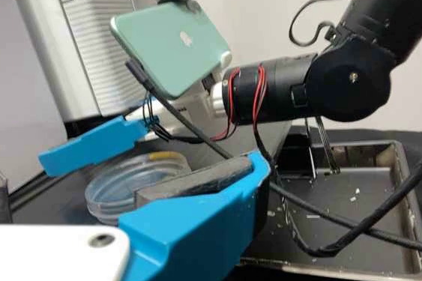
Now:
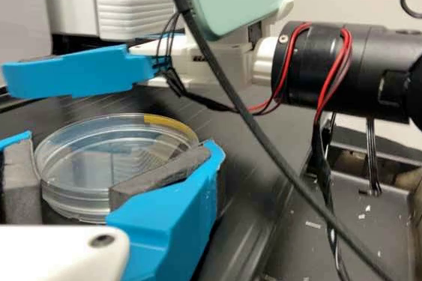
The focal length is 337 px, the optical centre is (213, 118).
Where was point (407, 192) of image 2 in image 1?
[388, 168]
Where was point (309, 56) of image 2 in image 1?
[243, 89]
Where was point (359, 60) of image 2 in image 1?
[273, 83]
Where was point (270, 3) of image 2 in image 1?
[212, 61]
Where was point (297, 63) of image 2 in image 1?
[237, 96]
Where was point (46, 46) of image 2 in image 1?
[63, 132]
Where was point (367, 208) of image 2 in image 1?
[357, 191]
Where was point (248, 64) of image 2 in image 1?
[209, 106]
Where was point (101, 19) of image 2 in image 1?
[99, 101]
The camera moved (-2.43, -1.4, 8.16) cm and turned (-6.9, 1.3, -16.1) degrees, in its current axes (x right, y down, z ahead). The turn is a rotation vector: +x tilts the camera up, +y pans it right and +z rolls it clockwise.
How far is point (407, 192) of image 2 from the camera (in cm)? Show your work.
Match in image 1: (388, 168)
Lens distortion: small
With the camera's turn undone = (388, 168) rotated by (6.9, -1.3, 16.1) degrees = (361, 171)
Parallax in x = 361 − 407 = -46 px
Pixels from centre = 361 − 213 = 148 px
Depth = (focal length × move right − pixels from centre × move ahead) ÷ parallax = (337 × (-2.43) − 148 × 8.16) ÷ (-46) = (-818.91 − 1207.68) ÷ (-46) = -2026.59 ÷ (-46) = 44.1 cm
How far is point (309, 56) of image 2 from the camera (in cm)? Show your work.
Match in image 1: (243, 89)
Lens distortion: small
With the camera's turn undone = (243, 89) rotated by (6.9, -1.3, 16.1) degrees = (249, 57)
Parallax in x = 249 − 309 = -60 px
Pixels from centre = 249 − 213 = 36 px
Depth = (focal length × move right − pixels from centre × move ahead) ÷ parallax = (337 × (-2.43) − 36 × 8.16) ÷ (-60) = (-818.91 − 293.76) ÷ (-60) = -1112.67 ÷ (-60) = 18.5 cm
